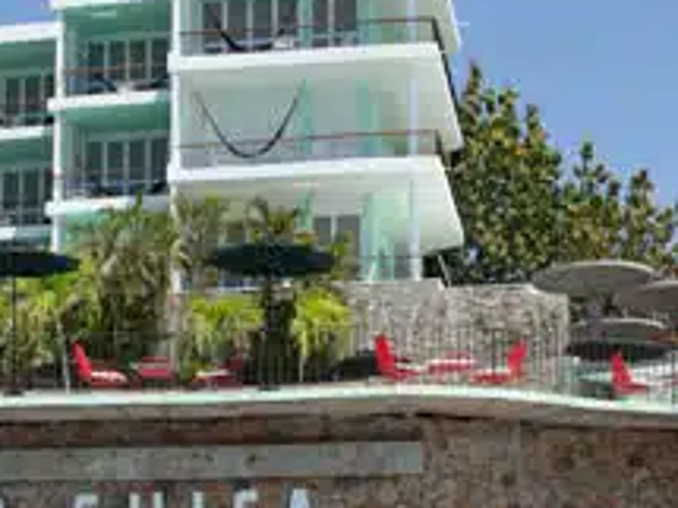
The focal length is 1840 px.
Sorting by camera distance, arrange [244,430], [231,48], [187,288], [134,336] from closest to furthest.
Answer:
[244,430] < [134,336] < [187,288] < [231,48]

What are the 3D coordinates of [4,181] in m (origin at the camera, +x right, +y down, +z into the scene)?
(-8.76, -1.89, 48.34)

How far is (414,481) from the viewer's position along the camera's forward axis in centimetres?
2143

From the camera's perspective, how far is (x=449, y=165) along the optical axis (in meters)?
46.4

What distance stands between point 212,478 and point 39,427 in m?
2.17

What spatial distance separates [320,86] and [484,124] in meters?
8.28

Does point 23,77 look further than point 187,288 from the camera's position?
Yes

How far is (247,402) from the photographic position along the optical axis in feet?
69.3

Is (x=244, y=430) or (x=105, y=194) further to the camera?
(x=105, y=194)

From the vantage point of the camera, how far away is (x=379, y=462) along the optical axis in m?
21.4

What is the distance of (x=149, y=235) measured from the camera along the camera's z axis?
32726 mm

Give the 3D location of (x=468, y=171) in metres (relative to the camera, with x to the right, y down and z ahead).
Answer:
(3.23, -2.04, 46.32)

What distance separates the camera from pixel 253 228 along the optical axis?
111 feet

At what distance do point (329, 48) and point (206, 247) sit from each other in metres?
7.49

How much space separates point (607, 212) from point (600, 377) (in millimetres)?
21524

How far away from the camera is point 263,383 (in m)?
23.3

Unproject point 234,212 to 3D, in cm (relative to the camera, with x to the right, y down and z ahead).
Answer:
(-215, -84, 3805)

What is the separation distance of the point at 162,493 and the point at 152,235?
11.6 meters

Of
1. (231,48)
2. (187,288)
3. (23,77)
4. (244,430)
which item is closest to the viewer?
(244,430)

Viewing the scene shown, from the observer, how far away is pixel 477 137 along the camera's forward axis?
4674 centimetres

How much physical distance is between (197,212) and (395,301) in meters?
4.12

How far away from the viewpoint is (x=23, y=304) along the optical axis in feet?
101
